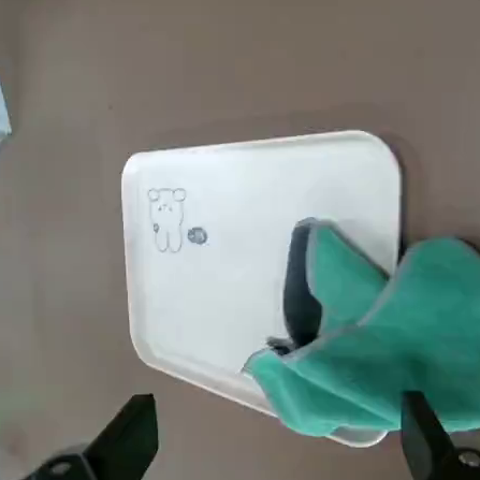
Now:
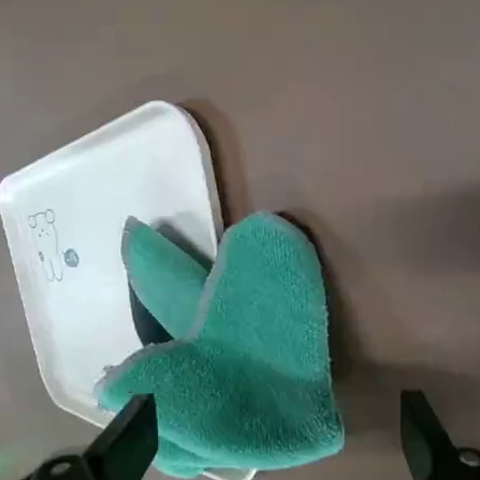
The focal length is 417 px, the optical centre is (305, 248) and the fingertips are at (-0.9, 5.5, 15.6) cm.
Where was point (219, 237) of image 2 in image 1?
[401, 249]
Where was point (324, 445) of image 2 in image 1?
out of view
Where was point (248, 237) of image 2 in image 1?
[439, 256]
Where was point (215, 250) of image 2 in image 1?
[394, 258]
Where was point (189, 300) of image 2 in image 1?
[366, 295]
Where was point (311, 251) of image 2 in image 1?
out of view
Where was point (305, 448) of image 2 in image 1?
[478, 417]
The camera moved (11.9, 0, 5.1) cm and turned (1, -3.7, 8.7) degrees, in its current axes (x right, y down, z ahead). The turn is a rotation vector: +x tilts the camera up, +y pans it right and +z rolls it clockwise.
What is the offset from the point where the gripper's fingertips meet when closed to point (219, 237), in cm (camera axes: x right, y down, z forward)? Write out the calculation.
Same point in image 1: (401, 249)
Lens distortion: small
Without the rotation = (401, 249) rotated by (-1, 3.7, -8.7) degrees = (429, 239)
Parallax in x = 429 − 219 = 210 px
Pixels from centre = 429 − 305 = 124 px
Depth = (focal length × move right − pixels from centre × move ahead) / parallax = (417 × 11.9 − 124 × 5.1) / 210 = (4962.3 − 632.4) / 210 = 4329.9 / 210 = 20.6 cm
Right of the camera = (x − centre x) × depth / focal length = (219 − 305) × 20.6 / 417 = -4.2 cm
Down from the camera = (y − centre y) × depth / focal length = (237 − 248) × 20.6 / 417 = -0.5 cm
From the fingertips = (right, down, depth) − fingertips = (-4.2, -0.5, 20.6) − (-0.9, 5.5, 15.6) = (-3.3, -6.0, 5.0) cm
Would the fingertips close on that exact spot? no
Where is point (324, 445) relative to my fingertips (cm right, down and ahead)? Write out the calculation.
Same point in image 1: out of view, so can't triangulate
Estimated depth ≈ 15.8 cm
Right of the camera = (x − centre x) × depth / focal length = (324 − 305) × 15.8 / 417 = 0.7 cm
Down from the camera = (y − centre y) × depth / focal length = (445 − 248) × 15.8 / 417 = 7.5 cm
From the fingertips = (right, down, depth) − fingertips = (0.7, 7.5, 15.8) − (-0.9, 5.5, 15.6) = (1.6, 2.0, 0.2) cm
Would the fingertips close on that exact spot? no
